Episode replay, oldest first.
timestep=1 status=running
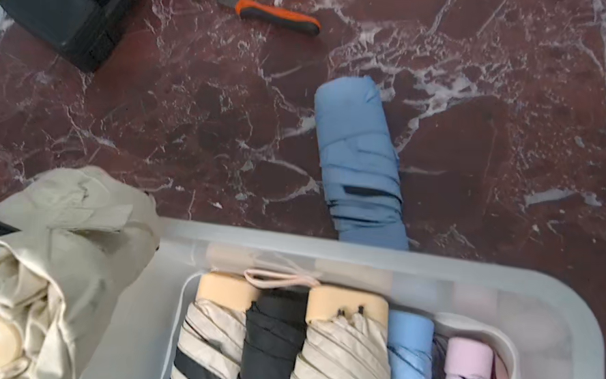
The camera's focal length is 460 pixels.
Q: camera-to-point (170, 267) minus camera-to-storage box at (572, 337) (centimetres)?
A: approximately 12.1 centimetres
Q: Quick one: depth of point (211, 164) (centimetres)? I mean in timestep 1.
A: approximately 49.3 centimetres
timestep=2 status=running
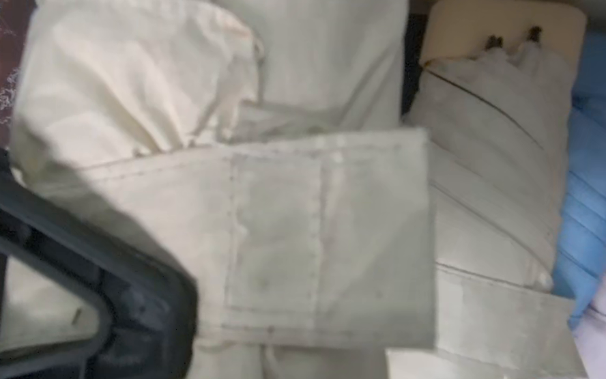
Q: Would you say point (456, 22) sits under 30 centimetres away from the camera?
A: yes
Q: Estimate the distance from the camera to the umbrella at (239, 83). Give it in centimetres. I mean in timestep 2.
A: approximately 7.0 centimetres
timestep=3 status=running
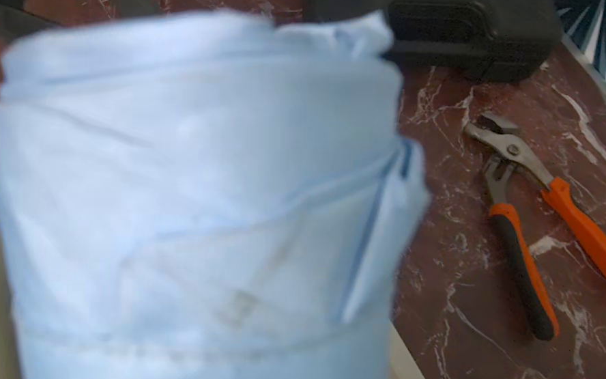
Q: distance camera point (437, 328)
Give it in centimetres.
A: approximately 40.5 centimetres
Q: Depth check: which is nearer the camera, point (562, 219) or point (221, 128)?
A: point (221, 128)
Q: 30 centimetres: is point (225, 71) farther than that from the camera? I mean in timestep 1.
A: yes
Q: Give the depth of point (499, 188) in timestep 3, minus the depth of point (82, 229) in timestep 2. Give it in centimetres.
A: 39.8 centimetres
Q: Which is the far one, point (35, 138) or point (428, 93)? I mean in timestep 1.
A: point (35, 138)
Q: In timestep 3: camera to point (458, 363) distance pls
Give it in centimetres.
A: approximately 39.6 centimetres
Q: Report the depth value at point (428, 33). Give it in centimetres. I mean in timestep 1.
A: approximately 49.4 centimetres
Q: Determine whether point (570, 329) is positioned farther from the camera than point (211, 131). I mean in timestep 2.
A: yes
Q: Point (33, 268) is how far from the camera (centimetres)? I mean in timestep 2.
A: approximately 6.8 centimetres
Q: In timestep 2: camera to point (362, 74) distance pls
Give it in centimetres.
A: approximately 7.8 centimetres
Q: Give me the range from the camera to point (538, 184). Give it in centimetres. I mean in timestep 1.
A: approximately 42.3 centimetres
